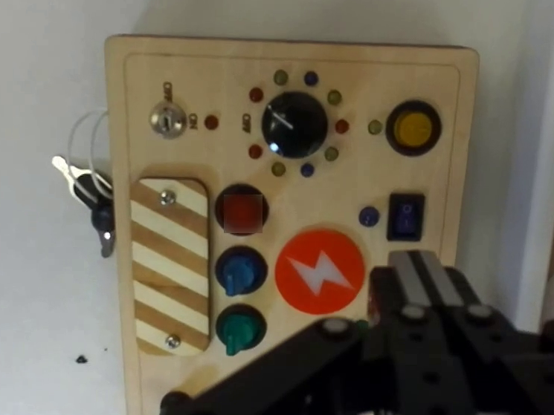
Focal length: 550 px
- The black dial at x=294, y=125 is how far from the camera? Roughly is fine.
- Measured from the camera, the black dial at x=294, y=125 is 0.22 m away.
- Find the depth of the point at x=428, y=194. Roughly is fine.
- From the viewpoint of this photo, the point at x=428, y=194 is 0.23 m away.
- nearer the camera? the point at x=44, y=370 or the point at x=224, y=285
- Between the point at x=44, y=370 and the point at x=224, y=285, the one closer to the camera is the point at x=224, y=285.
